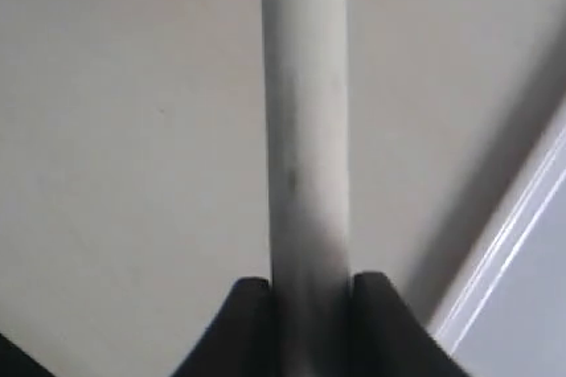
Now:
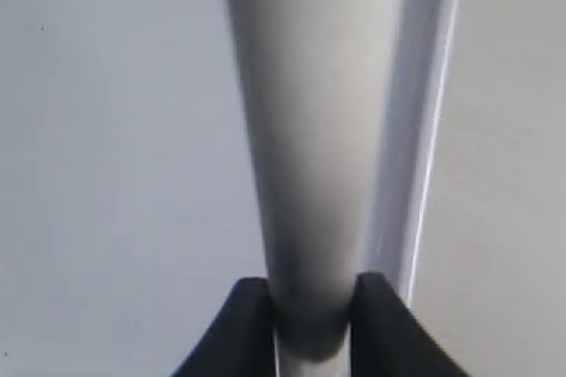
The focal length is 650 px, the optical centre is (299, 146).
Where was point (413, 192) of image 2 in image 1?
out of view
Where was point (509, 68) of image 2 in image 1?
out of view
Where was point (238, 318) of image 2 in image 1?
on the gripper
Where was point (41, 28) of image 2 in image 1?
out of view
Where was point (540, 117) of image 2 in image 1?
out of view
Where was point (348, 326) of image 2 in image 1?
on the gripper
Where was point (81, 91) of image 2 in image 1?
out of view
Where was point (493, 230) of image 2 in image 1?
out of view
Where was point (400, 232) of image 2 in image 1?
out of view
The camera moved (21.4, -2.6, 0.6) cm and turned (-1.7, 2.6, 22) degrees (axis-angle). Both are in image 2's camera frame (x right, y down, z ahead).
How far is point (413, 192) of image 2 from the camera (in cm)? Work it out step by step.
In image 1: out of view, so can't triangulate
Depth ≈ 27.4 cm
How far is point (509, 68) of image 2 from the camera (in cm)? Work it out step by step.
In image 1: out of view, so can't triangulate
Depth ≈ 26.2 cm
